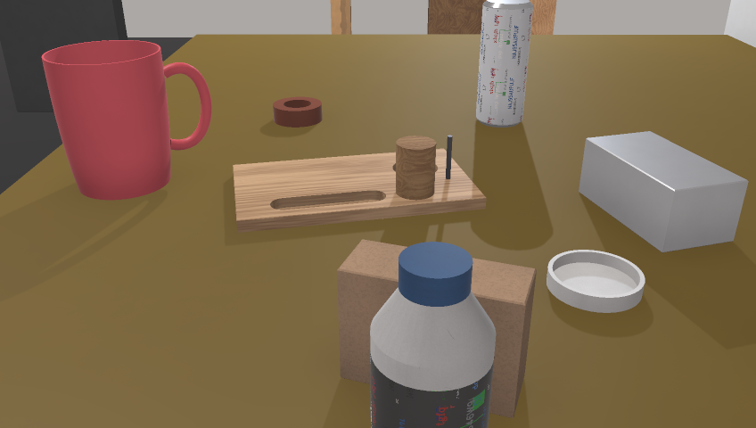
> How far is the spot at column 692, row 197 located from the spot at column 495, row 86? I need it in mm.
300
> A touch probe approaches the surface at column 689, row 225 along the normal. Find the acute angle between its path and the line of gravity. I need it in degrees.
90
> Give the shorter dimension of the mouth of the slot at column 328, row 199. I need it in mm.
23
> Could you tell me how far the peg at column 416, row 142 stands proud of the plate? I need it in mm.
45
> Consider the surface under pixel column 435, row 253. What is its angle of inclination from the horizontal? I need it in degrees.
0
